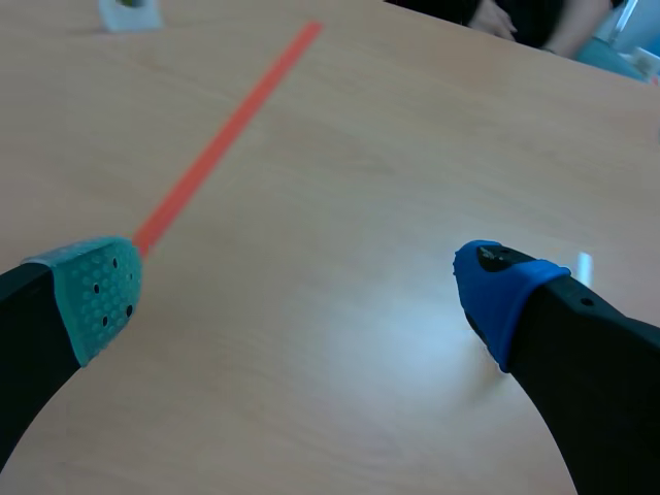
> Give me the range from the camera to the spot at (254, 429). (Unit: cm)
28.0 centimetres
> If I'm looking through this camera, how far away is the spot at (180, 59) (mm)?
468 millimetres
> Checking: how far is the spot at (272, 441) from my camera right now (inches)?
10.9 inches
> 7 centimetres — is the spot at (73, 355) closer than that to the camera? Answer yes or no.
no
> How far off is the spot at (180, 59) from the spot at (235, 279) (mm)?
297 millimetres
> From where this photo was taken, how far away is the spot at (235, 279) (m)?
0.335 metres
